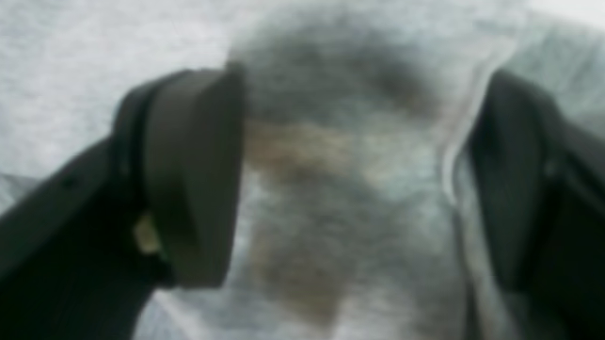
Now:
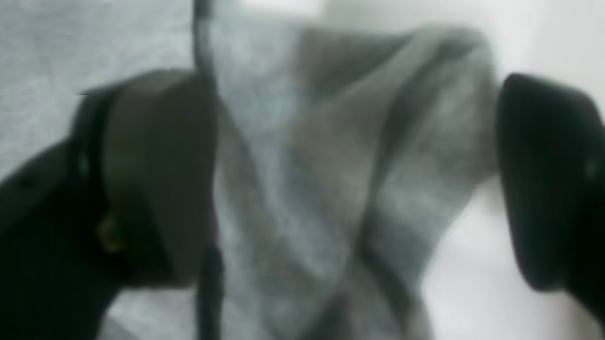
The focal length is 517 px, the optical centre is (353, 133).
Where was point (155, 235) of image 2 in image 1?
on the gripper
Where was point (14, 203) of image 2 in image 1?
on the gripper
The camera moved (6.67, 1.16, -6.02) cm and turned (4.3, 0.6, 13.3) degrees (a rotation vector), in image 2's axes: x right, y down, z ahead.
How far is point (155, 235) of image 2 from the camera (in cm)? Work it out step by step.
Match in image 1: it moves with the camera, so can't triangulate
Estimated depth ≈ 7.8 cm
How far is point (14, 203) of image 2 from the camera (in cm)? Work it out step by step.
Match in image 1: it moves with the camera, so can't triangulate
Estimated depth ≈ 6.8 cm
